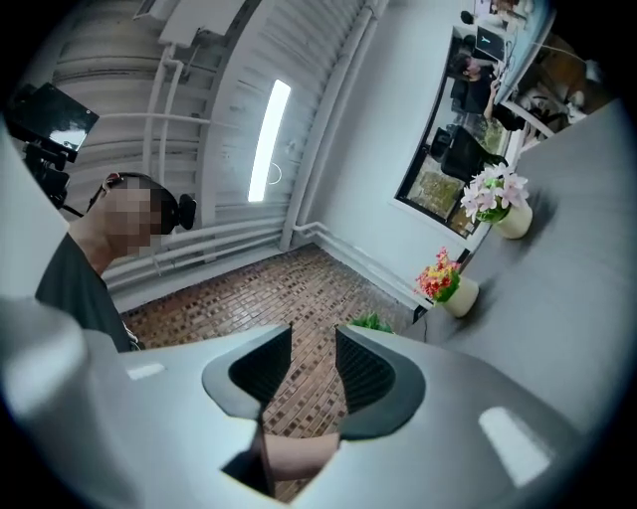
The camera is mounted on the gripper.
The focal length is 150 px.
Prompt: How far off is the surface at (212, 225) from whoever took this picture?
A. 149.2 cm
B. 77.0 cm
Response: A

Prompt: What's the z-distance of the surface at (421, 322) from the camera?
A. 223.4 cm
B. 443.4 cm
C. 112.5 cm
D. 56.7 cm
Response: D

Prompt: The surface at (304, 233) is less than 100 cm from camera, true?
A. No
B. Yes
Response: A

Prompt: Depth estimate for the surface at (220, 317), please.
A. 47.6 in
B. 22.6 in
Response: A

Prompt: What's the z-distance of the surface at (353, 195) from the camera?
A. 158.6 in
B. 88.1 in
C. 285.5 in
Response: B

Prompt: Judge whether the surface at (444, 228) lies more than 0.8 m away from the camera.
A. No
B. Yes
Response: B

